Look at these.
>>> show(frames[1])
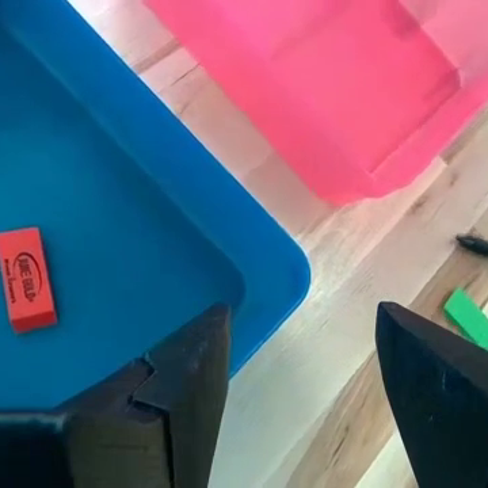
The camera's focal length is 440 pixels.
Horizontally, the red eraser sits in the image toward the left.
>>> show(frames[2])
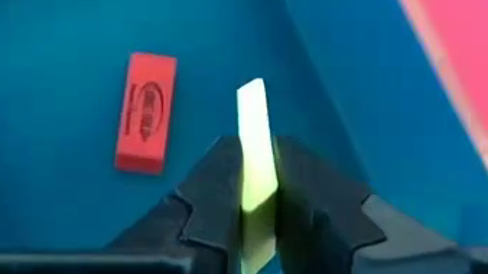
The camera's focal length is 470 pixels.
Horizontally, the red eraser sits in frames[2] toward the left.
